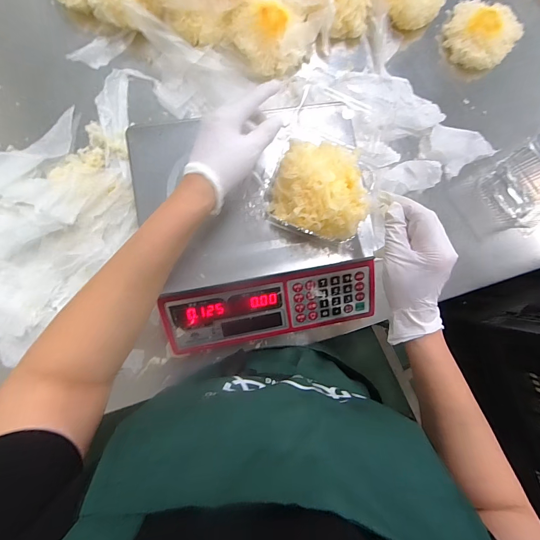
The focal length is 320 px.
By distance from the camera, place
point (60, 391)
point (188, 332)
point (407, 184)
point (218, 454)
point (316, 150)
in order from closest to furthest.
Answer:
point (218, 454)
point (60, 391)
point (316, 150)
point (188, 332)
point (407, 184)

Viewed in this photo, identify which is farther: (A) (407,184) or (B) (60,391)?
(A) (407,184)

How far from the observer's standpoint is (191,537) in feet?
0.537

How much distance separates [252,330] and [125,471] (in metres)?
0.285

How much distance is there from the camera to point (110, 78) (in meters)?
0.517

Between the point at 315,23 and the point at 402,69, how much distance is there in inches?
7.03

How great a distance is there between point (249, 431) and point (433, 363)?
0.644 feet

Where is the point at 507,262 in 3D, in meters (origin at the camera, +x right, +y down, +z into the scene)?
(0.432, -0.013, 0.551)

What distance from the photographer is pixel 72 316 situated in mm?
298

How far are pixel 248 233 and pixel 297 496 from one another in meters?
0.287

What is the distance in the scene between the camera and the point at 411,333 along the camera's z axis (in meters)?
0.307

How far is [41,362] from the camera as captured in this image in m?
0.283

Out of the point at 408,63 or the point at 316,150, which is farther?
the point at 408,63

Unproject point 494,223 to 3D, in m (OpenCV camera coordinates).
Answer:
(0.404, -0.084, 0.544)

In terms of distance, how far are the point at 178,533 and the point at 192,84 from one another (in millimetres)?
562

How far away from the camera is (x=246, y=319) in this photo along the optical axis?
46.3 cm

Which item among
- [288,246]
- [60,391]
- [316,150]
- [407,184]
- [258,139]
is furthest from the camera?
[407,184]

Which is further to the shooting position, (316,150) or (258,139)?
(316,150)

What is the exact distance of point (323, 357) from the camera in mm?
463

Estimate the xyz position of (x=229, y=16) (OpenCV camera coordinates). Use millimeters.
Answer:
(-64, -409, 500)

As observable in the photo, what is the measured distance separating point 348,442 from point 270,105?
19.16 inches

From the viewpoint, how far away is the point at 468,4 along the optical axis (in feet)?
1.777

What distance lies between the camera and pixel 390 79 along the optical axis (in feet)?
1.807
